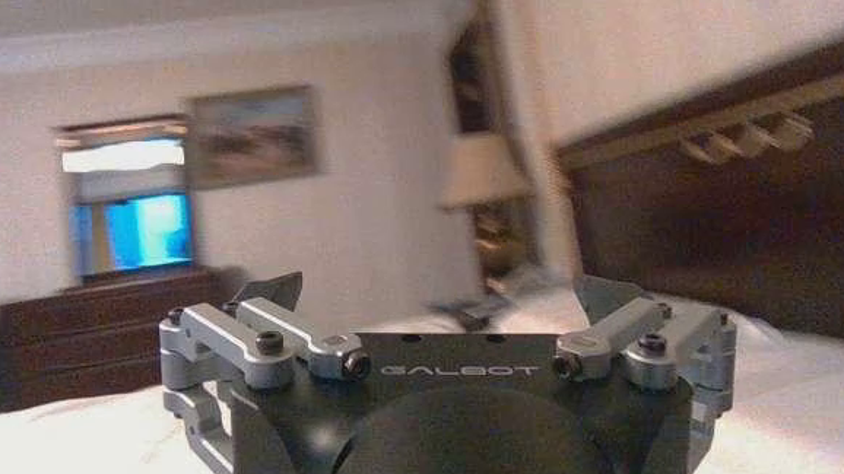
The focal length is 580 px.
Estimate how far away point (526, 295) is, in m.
2.190
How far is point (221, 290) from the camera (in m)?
3.099
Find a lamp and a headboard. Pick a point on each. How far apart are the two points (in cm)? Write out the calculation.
Lamp: pixel (485, 178), depth ~ 246.4 cm
Headboard: pixel (774, 235), depth ~ 118.7 cm
Gap in the image plane ~ 44.8 cm
Depth gap = 246.4 - 118.7 = 127.7 cm
Straight-line distance = sqrt(gap in the image plane**2 + depth gap**2) = sqrt(44.8**2 + 127.7**2) = 135.3 cm
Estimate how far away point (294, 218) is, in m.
3.670
